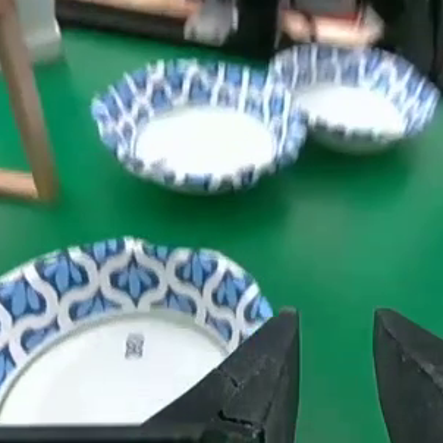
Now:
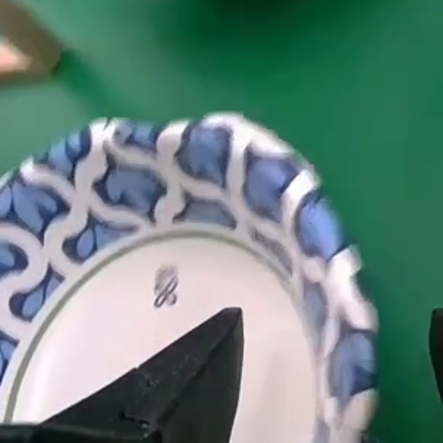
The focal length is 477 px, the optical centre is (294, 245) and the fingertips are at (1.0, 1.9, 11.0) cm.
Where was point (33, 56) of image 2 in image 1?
[40, 190]
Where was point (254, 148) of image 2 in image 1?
[230, 270]
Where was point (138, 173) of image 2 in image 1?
[145, 272]
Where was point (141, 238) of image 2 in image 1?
[122, 314]
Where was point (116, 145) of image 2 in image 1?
[142, 253]
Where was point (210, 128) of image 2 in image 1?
[205, 255]
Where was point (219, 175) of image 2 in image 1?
[200, 282]
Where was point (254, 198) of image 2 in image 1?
[219, 296]
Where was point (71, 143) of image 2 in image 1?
[109, 245]
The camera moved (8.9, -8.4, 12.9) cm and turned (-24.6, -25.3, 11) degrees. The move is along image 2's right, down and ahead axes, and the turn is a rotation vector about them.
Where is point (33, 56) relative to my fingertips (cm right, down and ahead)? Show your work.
In image 1: (40, 190)
Lens distortion: small
Corrected for the turn = (40, 190) rotated by (24.6, 25.3, -11) degrees = (232, 11)
Parallax in x = 232 − 33 = 199 px
Pixels from centre = 232 − 294 = -62 px
Depth = (focal length × move right − pixels from centre × move ahead) ÷ parallax = (477 × 8.9 − (-62) × 12.9) ÷ 199 = (4245.3 − (-799.8)) ÷ 199 = 5045.1 ÷ 199 = 25.4 cm
Right of the camera ≈ -14.1 cm
Down from the camera ≈ -10.2 cm
From the fingertips = (right, down, depth) − fingertips = (-14.1, -10.2, 25.4) − (1.0, 1.9, 11.0) = (-15.1, -12.1, 14.4) cm
Between the fingers? no
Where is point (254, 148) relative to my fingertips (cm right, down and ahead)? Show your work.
In image 1: (230, 270)
Lens distortion: small
Corrected for the turn = (230, 270) rotated by (24.6, 25.3, -11) degrees = (436, 41)
Parallax in x = 436 − 254 = 182 px
Pixels from centre = 436 − 294 = 142 px
Depth = (focal length × move right − pixels from centre × move ahead) ÷ parallax = (477 × 8.9 − 142 × 12.9) ÷ 182 = (4245.3 − 1831.8) ÷ 182 = 2413.5 ÷ 182 = 13.3 cm
Right of the camera = (x − centre x) × depth ÷ focal length = (254 − 294) × 13.3 ÷ 477 = -1.1 cm
Down from the camera = (y − centre y) × depth ÷ focal length = (148 − 245) × 13.3 ÷ 477 = -2.7 cm
From the fingertips = (right, down, depth) − fingertips = (-1.1, -2.7, 13.3) − (1.0, 1.9, 11.0) = (-2.1, -4.6, 2.3) cm
Between the fingers? no
